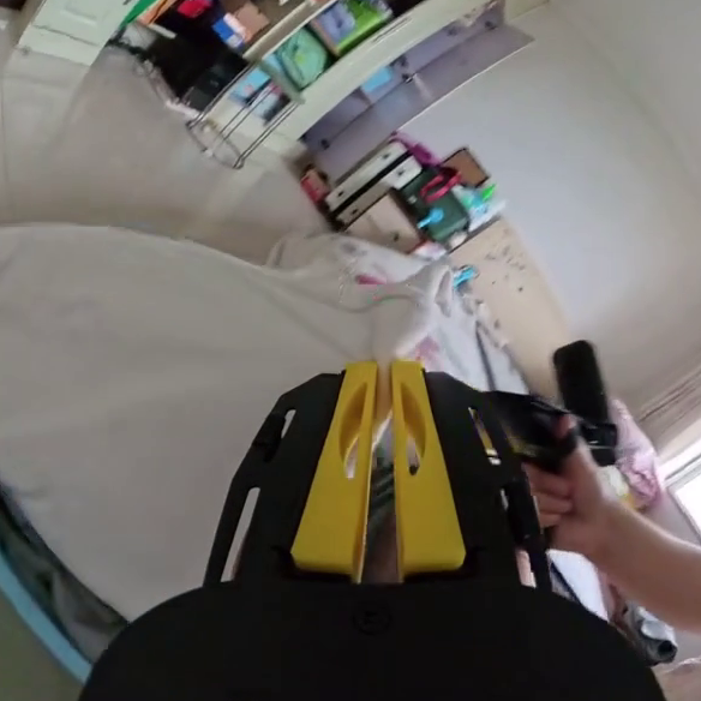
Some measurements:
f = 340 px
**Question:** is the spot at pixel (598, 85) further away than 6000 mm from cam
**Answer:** No

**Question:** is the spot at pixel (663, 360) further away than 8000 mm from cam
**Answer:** No

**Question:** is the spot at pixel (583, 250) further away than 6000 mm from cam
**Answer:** No

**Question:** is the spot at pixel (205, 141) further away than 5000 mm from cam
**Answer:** No

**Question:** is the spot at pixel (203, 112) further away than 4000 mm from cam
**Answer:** No

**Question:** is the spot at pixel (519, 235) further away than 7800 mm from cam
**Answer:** No

